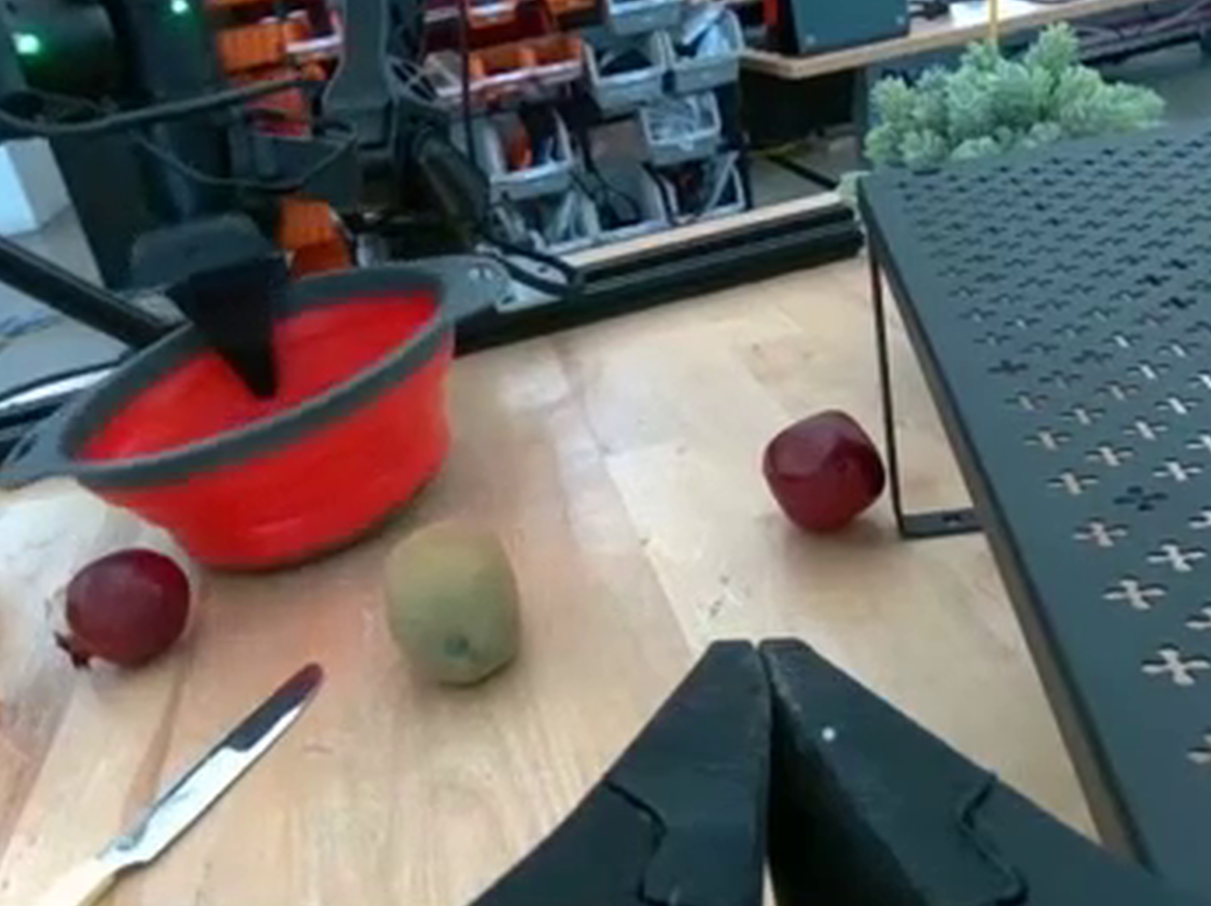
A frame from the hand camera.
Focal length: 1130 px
Were the red bowl seen at column 274, row 473 exchanged with an item placed at the very middle of the picture, in which direction, right or left, would the item be carried?
Answer: left
Is more or less of the red bowl seen at column 274, row 473 found on the photo's left half than on its right half?
Answer: more
